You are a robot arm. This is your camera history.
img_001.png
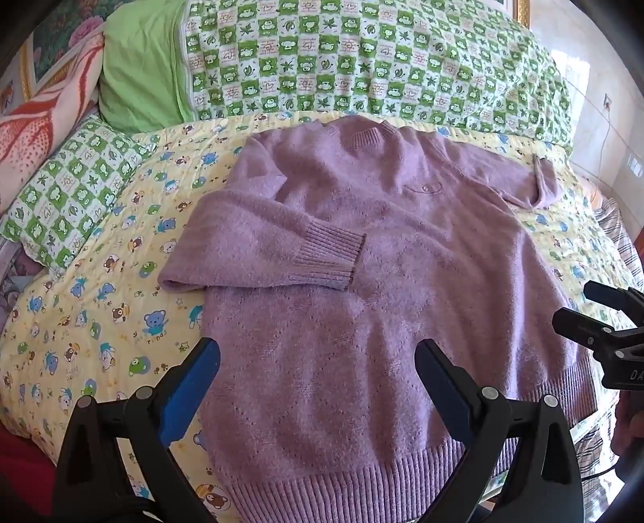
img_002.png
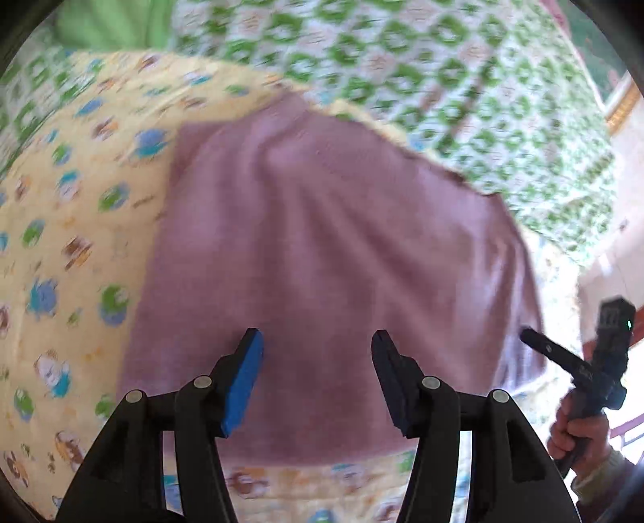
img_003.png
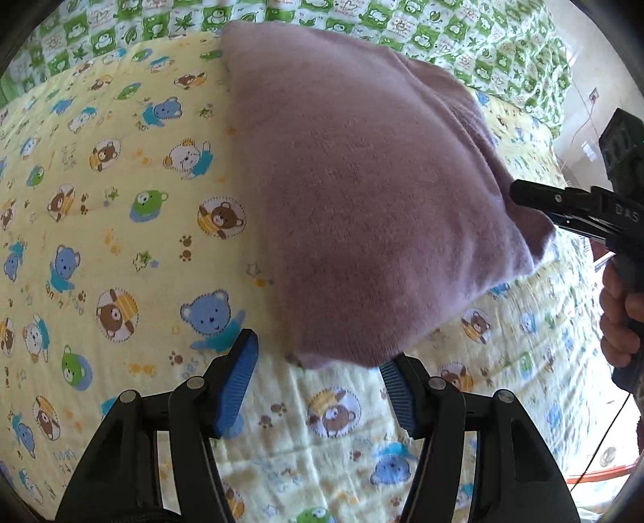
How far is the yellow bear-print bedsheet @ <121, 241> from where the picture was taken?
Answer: 11.0 cm.
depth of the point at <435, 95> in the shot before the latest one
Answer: 25.6 cm.
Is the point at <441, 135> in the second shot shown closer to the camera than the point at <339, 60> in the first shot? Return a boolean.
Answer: True
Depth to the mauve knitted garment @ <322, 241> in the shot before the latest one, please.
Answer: 17.3 cm.
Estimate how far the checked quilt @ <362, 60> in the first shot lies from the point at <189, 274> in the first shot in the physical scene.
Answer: 52.1 cm.
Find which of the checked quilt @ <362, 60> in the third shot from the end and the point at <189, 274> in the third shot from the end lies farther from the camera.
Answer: The checked quilt @ <362, 60> in the third shot from the end.
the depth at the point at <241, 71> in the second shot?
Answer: 22.3 cm.
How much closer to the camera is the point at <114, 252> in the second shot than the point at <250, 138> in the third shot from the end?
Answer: 23.9 cm.
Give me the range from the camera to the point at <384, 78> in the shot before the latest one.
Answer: 25.1 cm.
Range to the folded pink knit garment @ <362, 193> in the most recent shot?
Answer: 10.7 cm.
